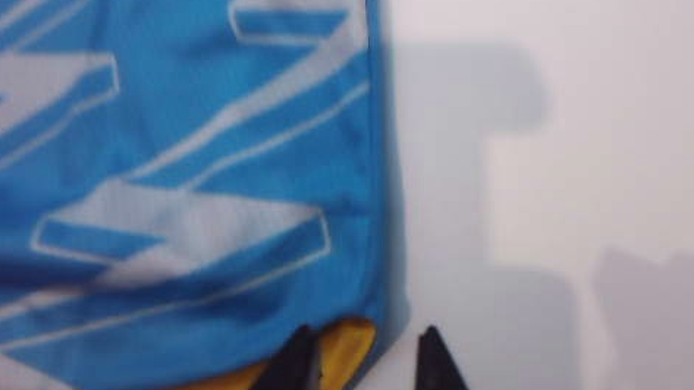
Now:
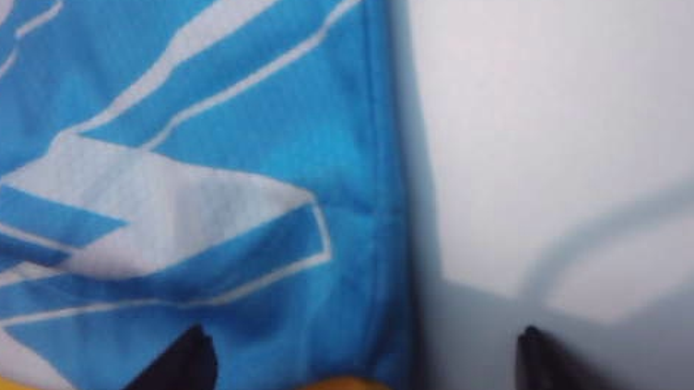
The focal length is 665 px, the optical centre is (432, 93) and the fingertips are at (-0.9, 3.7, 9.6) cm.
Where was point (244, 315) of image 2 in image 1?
[255, 302]
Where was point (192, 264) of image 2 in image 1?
[222, 265]
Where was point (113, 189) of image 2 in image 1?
[155, 217]
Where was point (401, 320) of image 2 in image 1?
[381, 281]
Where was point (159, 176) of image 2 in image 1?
[197, 204]
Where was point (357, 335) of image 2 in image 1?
[354, 292]
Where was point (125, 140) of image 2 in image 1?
[164, 181]
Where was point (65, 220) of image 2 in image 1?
[110, 240]
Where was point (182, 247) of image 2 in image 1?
[214, 253]
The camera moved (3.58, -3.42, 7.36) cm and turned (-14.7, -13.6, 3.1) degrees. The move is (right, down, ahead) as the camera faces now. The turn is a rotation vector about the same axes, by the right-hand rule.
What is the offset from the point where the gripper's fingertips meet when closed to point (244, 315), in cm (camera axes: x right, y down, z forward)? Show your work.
In image 1: (255, 302)
Lens distortion: small
Without the rotation = (255, 302) rotated by (14.7, 13.6, -3.1) degrees = (428, 125)
Parallax in y = 125 - 315 = -190 px
Pixels from centre = 125 - 93 = 32 px
Depth = (focal length * move down - pixels from centre * move ahead) / parallax = (665 * (-3.42) - 32 * 7.36) / (-190) = (-2274.3 - 235.52) / (-190) = -2509.82 / (-190) = 13.2 cm
Right of the camera = (x - centre x) * depth / focal length = (244 - 432) * 13.2 / 665 = -3.7 cm
Down from the camera = (y - centre y) * depth / focal length = (315 - 93) * 13.2 / 665 = 4.4 cm
Offset = (right, down, depth) - fingertips = (-3.7, 4.4, 13.2) - (-0.9, 3.7, 9.6) = (-2.8, 0.7, 3.6) cm
Is that point where the fingertips would close? no
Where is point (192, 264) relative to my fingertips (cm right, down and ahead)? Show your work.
In image 1: (222, 265)
Lens distortion: small
Without the rotation = (222, 265) rotated by (14.7, 13.6, -3.1) degrees = (395, 93)
Parallax in x = 395 - 192 = 203 px
Pixels from centre = 395 - 432 = -37 px
Depth = (focal length * move right - pixels from centre * move ahead) / parallax = (665 * 3.58 - (-37) * 7.36) / 203 = (2380.7 - (-272.32)) / 203 = 2653.02 / 203 = 13.1 cm
Right of the camera = (x - centre x) * depth / focal length = (192 - 432) * 13.1 / 665 = -4.7 cm
Down from the camera = (y - centre y) * depth / focal length = (264 - 93) * 13.1 / 665 = 3.4 cm
Offset = (right, down, depth) - fingertips = (-4.7, 3.4, 13.1) - (-0.9, 3.7, 9.6) = (-3.8, -0.3, 3.5) cm
Is that point where the fingertips would close? no
